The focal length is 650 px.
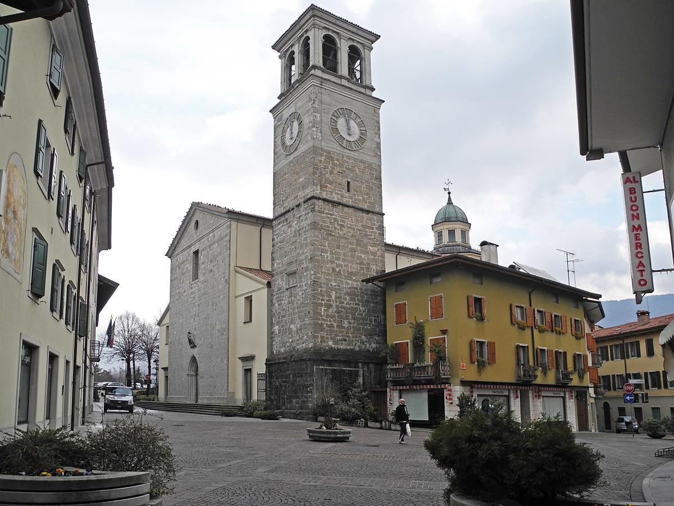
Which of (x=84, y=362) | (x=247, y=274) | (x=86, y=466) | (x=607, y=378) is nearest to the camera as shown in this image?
(x=86, y=466)

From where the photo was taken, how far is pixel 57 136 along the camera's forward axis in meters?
14.3

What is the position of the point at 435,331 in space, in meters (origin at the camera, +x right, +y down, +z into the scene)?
(4.59, 3.68, 30.45)

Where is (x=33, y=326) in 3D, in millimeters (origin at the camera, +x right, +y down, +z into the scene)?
(-5777, 1405, 12438)

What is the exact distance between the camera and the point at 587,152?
8.67 m

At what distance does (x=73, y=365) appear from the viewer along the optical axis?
20.6 m

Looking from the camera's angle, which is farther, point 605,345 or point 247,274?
point 605,345

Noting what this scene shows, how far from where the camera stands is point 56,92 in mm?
13469

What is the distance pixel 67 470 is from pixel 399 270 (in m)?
26.7

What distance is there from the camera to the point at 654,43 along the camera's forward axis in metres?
6.11

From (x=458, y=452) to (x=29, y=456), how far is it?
474 centimetres

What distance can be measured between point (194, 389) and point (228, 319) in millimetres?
6872

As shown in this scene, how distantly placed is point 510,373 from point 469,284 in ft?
15.7

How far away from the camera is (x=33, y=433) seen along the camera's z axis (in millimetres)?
7289

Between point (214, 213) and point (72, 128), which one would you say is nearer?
point (72, 128)

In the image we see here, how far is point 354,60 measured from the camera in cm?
3903

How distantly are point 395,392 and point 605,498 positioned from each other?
23232 millimetres

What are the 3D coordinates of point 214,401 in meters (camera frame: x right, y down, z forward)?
(-7.53, 9.12, 40.28)

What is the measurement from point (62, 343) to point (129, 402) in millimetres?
19541

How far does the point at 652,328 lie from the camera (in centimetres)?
4638

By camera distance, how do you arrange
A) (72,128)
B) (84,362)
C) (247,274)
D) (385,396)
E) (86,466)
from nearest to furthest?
(86,466) → (72,128) → (84,362) → (385,396) → (247,274)

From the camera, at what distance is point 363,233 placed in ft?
117
